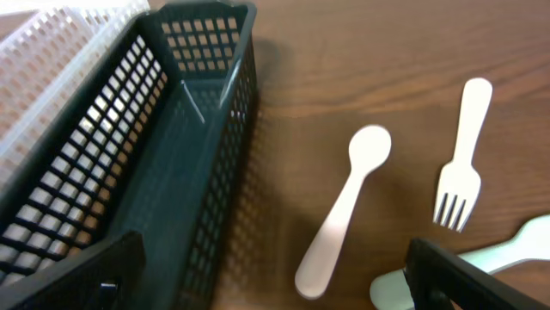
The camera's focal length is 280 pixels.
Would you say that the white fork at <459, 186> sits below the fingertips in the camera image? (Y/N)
N
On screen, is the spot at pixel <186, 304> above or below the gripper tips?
Below
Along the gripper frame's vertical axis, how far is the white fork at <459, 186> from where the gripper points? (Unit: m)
0.039m down
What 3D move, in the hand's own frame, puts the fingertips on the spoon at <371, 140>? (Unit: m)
0.088m right, then 0.022m down, then 0.162m forward
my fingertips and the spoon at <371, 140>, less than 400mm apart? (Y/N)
Y
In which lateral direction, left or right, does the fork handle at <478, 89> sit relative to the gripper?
Right
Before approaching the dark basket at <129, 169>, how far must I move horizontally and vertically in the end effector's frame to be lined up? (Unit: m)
0.136m left, then 0.051m down
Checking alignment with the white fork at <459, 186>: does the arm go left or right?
Right
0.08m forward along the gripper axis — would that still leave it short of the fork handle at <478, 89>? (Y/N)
Y
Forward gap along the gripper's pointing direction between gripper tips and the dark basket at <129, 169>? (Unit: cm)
15.9cm
